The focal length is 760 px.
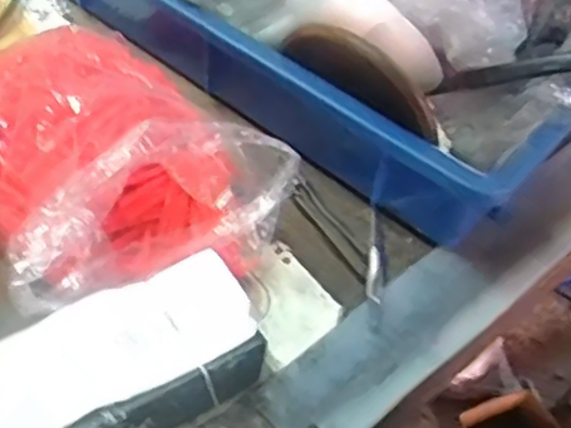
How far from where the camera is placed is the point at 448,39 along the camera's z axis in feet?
1.684

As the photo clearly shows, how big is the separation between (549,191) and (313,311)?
0.641 feet

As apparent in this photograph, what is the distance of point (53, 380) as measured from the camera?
362mm

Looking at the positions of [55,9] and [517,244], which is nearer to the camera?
[517,244]

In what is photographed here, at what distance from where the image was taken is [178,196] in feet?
1.506

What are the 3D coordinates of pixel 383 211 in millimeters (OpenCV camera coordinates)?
(62, -3, 508)

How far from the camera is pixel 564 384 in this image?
1183 millimetres

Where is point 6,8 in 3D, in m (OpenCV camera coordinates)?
(-0.228, -0.168, 0.591)

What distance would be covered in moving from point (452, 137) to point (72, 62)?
9.96 inches

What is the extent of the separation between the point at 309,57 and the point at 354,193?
0.098 metres

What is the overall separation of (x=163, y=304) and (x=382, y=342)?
12.7 centimetres

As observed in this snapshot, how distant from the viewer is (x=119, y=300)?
389mm

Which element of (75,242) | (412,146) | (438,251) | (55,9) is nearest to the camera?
(75,242)

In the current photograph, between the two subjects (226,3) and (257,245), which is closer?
(257,245)

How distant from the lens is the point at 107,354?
374mm

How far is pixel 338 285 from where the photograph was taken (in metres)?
0.469

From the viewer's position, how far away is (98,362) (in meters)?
0.372

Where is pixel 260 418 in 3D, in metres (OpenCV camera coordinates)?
(-0.014, 0.103, 0.410)

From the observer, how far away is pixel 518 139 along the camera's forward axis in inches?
17.90

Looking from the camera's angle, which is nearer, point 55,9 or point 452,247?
point 452,247

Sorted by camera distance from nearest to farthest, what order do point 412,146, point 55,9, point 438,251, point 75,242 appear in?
1. point 75,242
2. point 412,146
3. point 438,251
4. point 55,9

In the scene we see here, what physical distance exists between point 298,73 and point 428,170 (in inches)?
3.94

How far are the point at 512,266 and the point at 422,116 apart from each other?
124 mm
